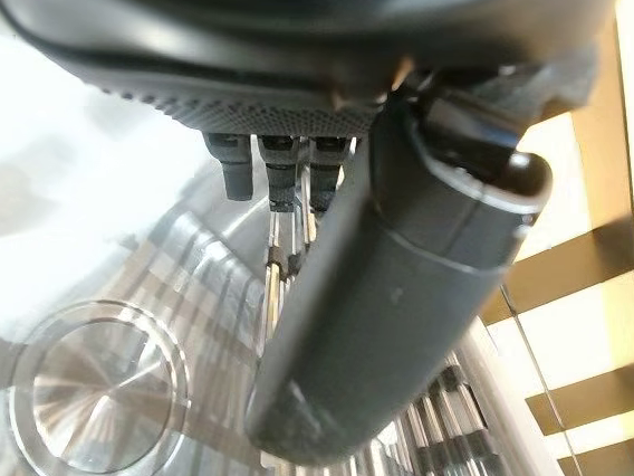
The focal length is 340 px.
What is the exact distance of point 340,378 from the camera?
62mm

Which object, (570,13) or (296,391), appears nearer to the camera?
(570,13)

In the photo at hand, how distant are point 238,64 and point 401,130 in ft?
0.082

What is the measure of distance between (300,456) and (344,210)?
2.15 inches

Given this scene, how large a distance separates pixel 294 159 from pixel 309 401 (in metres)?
0.107

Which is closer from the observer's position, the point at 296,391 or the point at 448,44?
the point at 448,44

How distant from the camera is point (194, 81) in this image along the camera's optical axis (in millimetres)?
53

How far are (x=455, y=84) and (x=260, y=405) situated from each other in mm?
71

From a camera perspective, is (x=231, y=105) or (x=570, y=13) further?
(x=231, y=105)

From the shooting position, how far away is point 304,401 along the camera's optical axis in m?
0.066

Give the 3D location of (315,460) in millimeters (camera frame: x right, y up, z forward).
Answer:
(0, -48, 72)

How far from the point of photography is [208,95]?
0.196ft

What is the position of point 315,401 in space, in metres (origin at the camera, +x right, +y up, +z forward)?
(0.000, -0.032, 0.065)

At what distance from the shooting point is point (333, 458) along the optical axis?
71 mm

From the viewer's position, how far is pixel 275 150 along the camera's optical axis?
139 millimetres

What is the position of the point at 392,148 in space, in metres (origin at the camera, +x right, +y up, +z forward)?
(0.011, 0.013, 0.050)

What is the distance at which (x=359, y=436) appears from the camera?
0.221 ft

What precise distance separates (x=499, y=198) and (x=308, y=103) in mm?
35

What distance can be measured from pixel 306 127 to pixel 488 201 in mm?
45

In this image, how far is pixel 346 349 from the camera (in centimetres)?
5.9

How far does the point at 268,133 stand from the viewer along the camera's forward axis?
3.34 inches
